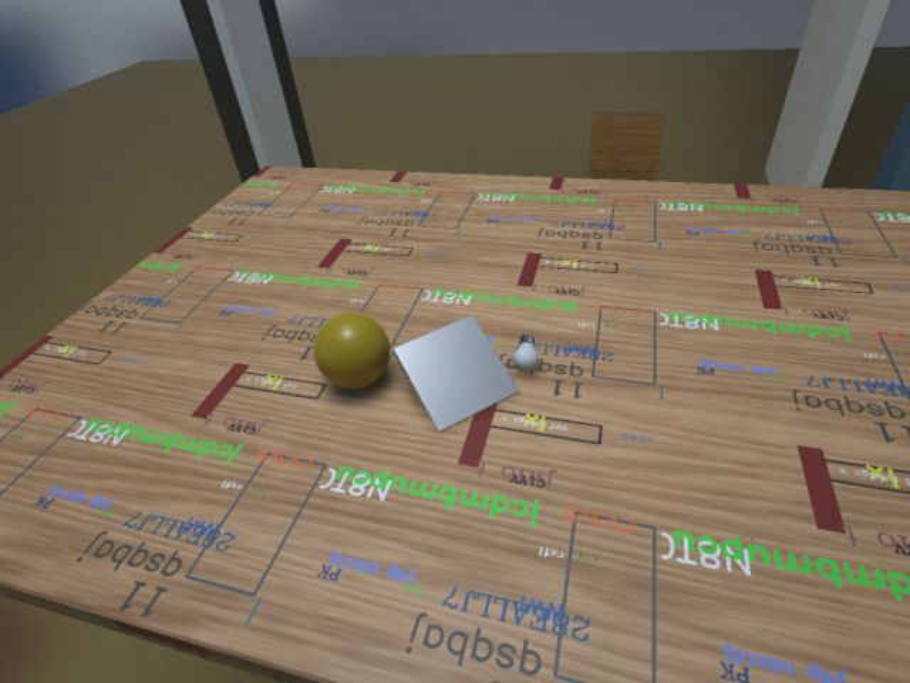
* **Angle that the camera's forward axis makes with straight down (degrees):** 50 deg
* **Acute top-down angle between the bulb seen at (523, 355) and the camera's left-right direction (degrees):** 82 deg
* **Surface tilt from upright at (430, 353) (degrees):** 62 deg
